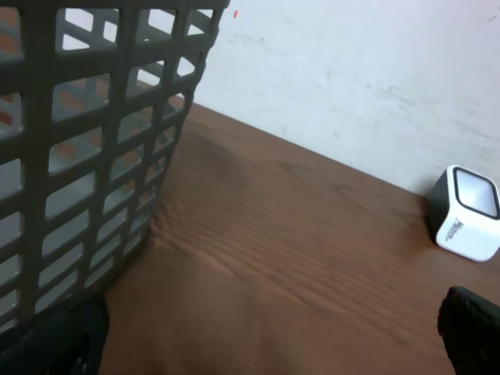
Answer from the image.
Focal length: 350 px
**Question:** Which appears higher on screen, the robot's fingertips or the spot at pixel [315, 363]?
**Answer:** The robot's fingertips.

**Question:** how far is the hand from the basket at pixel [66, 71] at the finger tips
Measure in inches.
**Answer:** 3.7 in.

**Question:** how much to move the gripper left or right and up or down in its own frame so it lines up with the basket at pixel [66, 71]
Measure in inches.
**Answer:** 2.5 in to the left and 2.3 in up.

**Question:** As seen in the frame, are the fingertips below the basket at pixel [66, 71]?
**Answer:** Yes.

